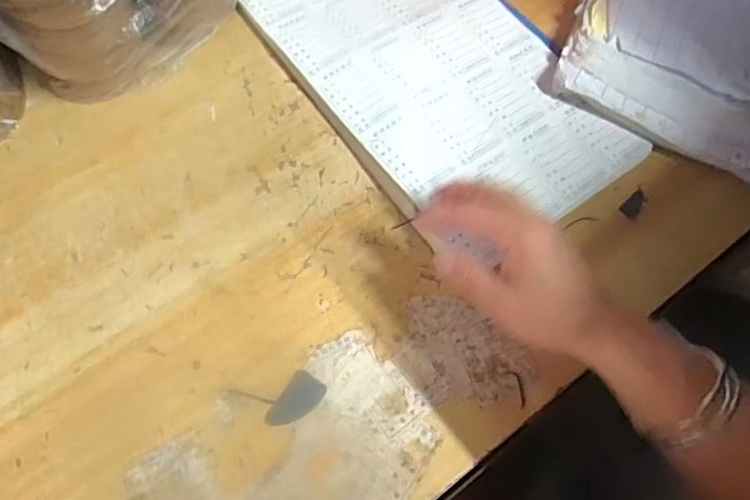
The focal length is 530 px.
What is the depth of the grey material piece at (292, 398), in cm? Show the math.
Opposite edges: (311, 373), (271, 426)
Actual size ≈ 4.3 cm
Size in pixels = sqrt((311 - 271)^2 + (426 - 373)^2) = 66 px
Depth = focal length * actual size / size in pixels = 530 * 4.3 / 66 = 34.5 cm
